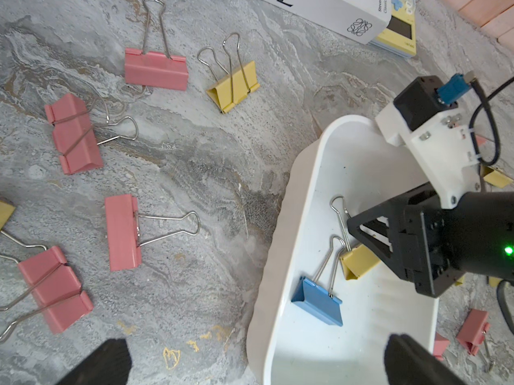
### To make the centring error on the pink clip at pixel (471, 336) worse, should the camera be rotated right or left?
Left

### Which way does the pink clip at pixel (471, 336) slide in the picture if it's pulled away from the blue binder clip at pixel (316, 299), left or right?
Right

